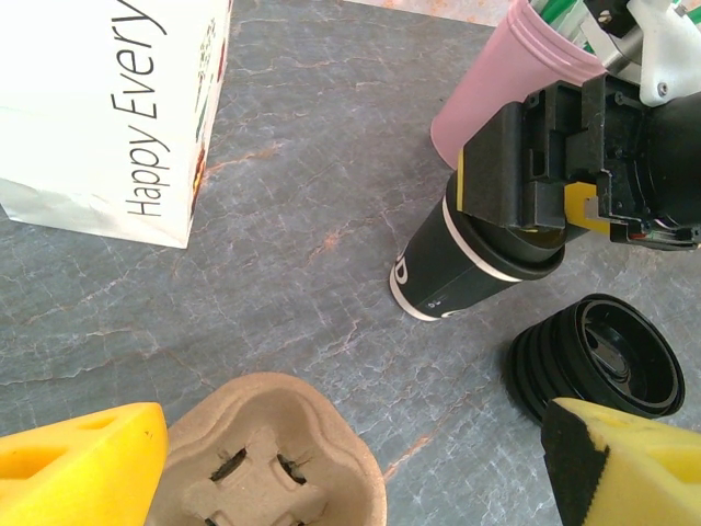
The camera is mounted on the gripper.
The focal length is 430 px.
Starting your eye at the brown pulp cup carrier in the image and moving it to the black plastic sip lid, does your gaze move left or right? right
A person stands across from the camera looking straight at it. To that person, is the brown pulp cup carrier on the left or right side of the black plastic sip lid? right
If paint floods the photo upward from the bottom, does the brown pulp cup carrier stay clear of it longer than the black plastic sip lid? no
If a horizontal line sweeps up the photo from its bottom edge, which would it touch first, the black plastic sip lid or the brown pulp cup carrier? the brown pulp cup carrier
